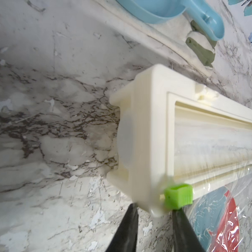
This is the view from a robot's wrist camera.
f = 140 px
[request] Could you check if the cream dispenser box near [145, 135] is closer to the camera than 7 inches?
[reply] Yes.
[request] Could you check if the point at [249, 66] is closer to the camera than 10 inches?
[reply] No.
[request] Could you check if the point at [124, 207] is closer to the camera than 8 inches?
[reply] Yes.
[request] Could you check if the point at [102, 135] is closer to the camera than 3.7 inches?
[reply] No.
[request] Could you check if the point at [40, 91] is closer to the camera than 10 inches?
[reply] Yes.
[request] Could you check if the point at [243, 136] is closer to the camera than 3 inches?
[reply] No.
